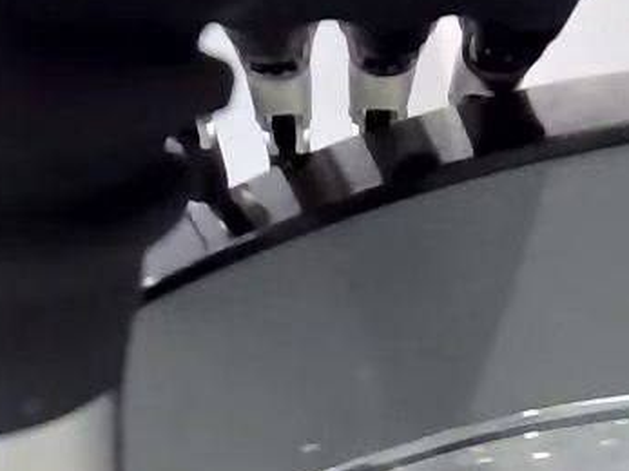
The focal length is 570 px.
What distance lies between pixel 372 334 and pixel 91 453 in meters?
0.054

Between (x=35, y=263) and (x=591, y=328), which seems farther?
(x=591, y=328)

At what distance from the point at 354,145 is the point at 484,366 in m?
0.053

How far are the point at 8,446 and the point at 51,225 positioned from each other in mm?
28

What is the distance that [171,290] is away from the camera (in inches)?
3.89

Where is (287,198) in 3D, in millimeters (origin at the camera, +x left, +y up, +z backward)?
(5, 6, -103)

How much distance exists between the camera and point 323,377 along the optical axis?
0.367ft

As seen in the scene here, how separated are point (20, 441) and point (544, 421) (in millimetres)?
105

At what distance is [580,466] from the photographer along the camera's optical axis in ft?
0.445

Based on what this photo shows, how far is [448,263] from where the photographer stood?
3.95 inches

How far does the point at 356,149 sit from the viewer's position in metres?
0.111

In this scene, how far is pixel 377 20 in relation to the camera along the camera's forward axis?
3.96 inches

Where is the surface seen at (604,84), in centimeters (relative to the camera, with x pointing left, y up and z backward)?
(-5.3, 2.7, -10.6)

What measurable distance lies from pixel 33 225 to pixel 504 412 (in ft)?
0.340

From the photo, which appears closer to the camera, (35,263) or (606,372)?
(35,263)

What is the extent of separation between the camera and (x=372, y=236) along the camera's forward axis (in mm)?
97

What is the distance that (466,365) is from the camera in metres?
0.114

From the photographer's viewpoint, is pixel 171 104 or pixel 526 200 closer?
pixel 171 104

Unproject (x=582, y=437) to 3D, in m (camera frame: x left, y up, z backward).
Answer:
(-0.069, -0.051, -0.134)

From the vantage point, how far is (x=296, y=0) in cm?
9.3
